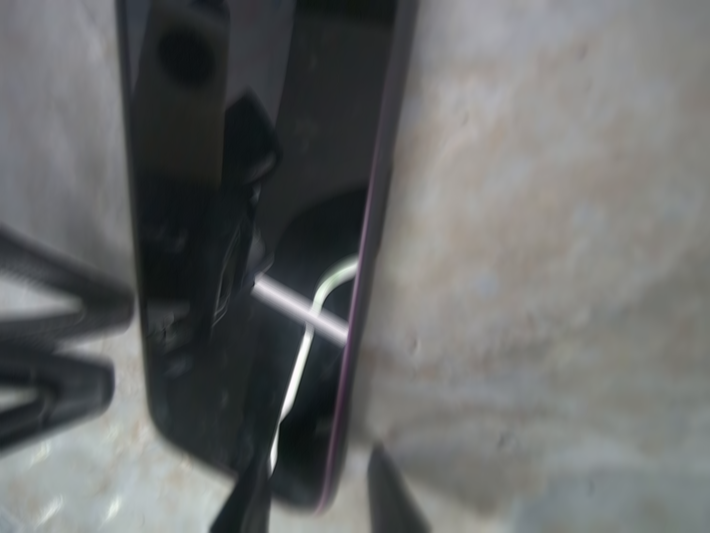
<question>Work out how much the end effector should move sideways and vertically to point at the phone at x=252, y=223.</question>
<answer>0.7 inches left; 2.5 inches up</answer>
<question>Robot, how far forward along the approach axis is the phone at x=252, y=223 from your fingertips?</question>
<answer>1.0 inches</answer>
